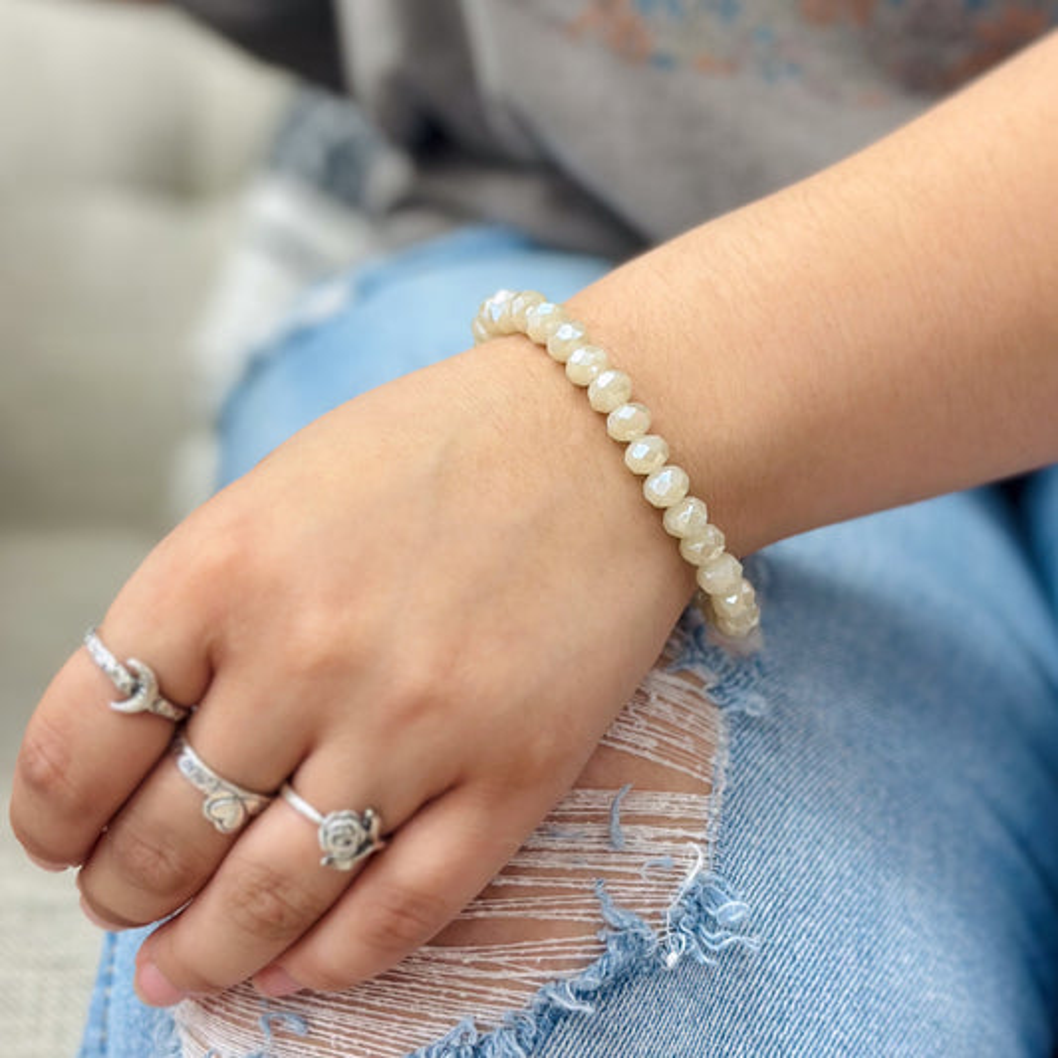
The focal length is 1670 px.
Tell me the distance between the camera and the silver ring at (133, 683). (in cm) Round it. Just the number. 27
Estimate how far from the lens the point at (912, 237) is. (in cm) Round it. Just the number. 30
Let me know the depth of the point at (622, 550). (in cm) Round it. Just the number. 28
